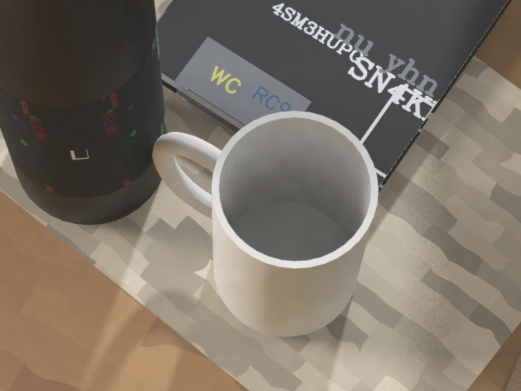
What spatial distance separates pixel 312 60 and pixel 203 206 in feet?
0.321

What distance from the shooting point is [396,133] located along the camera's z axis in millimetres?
806

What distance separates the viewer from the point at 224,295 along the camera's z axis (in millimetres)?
780

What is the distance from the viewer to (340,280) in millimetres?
725

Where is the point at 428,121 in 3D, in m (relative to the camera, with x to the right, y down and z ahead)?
(0.084, -0.037, 0.826)

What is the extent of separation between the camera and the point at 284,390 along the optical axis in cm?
77.9

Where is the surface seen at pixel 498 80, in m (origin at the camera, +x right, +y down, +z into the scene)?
(0.120, -0.058, 0.834)

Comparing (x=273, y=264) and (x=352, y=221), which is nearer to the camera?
(x=273, y=264)

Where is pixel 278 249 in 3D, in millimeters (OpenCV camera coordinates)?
(9, 26, 798)

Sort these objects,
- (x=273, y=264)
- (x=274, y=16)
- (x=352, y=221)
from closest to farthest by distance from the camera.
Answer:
(x=273, y=264) < (x=352, y=221) < (x=274, y=16)

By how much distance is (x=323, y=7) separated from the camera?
82.7cm

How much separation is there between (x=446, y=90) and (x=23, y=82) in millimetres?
263

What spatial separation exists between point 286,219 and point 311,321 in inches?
2.34

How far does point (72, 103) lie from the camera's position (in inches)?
26.00

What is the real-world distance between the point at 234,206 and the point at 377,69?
105mm

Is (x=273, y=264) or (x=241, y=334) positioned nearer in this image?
(x=273, y=264)

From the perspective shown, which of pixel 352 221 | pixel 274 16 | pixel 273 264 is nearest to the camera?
pixel 273 264

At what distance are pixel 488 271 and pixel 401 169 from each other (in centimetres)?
6.6

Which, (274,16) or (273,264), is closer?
(273,264)

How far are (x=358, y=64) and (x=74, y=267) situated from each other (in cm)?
17.1

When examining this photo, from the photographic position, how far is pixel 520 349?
79.0cm

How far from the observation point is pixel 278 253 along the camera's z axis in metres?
0.797

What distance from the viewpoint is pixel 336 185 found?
75.9cm
